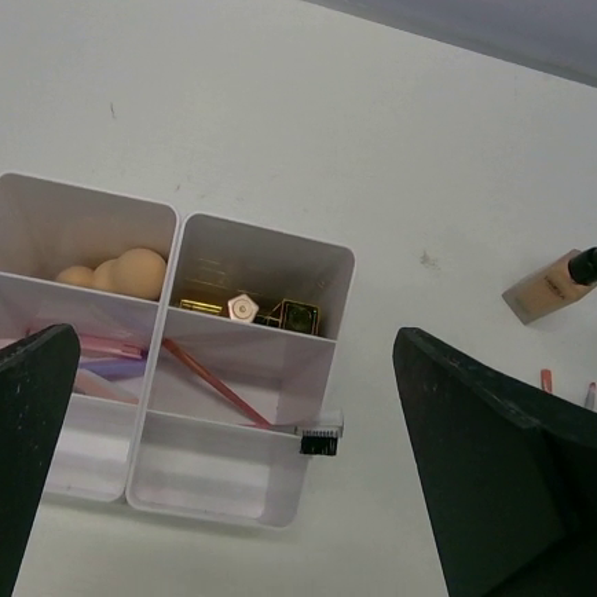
With respect to the red stick at 220,384, the fingertips show up on the right side of the frame.
Measured along the camera's axes, the move that sends the white organizer at 264,251 to where the red stick at 220,384 is comes to 3 cm left, 9 cm down and 5 cm forward.
